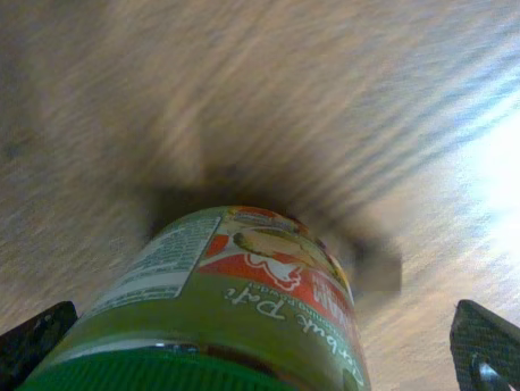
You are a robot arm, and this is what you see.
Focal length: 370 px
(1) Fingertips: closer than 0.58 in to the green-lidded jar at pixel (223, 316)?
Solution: nope
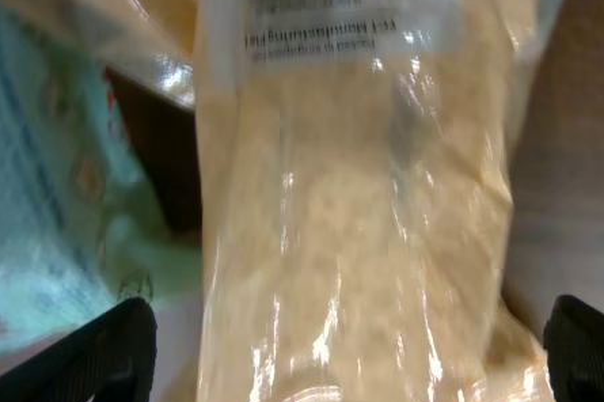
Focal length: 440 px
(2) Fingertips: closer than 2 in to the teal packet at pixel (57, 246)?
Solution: nope
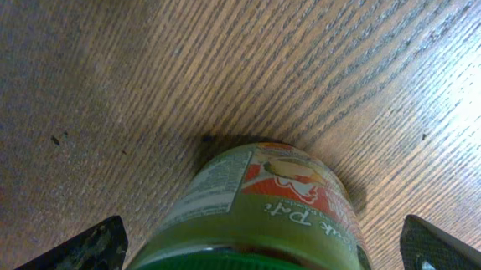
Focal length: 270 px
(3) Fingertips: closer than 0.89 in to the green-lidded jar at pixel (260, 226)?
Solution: nope
